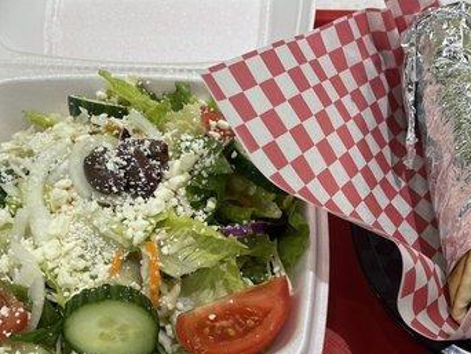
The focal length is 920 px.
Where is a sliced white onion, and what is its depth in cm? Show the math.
Location: (29, 281)
Opposite edges: (19, 243), (36, 327)
Apparent span = √((36 − 19)² + (327 − 243)²) = 86 px
Real span ≈ 4.8 cm
Distance from the camera = focal length × real span ÷ apparent span = 920 × 4.8 ÷ 86 = 51.3 cm
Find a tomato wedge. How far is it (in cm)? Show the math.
Location: (236, 323)
Opposite edges: (182, 345), (288, 299)
Apparent span = √((288 − 182)² + (345 − 299)²) = 116 px
Real span ≈ 6.1 cm
Distance from the camera = focal length × real span ÷ apparent span = 920 × 6.1 ÷ 116 = 48.4 cm
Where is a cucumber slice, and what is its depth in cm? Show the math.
Location: (112, 324)
Opposite edges: (65, 316), (159, 331)
Apparent span = √((159 − 65)² + (331 − 316)²) = 95 px
Real span ≈ 5.0 cm
Distance from the camera = focal length × real span ÷ apparent span = 920 × 5.0 ÷ 95 = 48.4 cm
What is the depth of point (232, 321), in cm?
49.3
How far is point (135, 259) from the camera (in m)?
0.53
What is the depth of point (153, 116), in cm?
56.8
